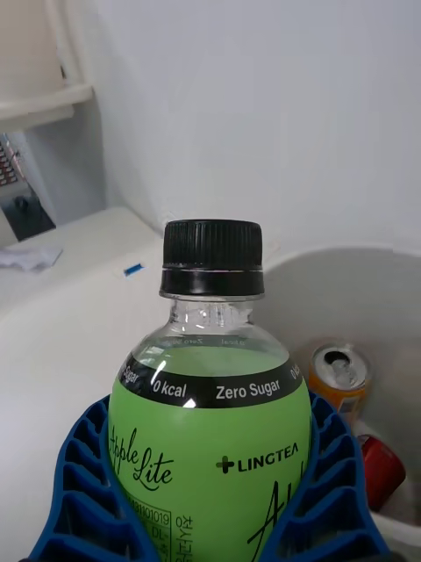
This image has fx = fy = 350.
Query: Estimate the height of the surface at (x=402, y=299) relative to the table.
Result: about 7.2 inches
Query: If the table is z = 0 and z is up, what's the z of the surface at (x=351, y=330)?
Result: about 5.5 inches
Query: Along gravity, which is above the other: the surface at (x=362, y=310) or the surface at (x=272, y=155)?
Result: the surface at (x=272, y=155)
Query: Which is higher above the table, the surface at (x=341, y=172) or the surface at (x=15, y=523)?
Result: the surface at (x=341, y=172)
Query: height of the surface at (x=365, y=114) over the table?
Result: about 12.0 inches
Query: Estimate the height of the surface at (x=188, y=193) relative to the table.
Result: about 5.2 inches
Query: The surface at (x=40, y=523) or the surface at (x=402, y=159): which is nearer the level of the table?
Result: the surface at (x=40, y=523)
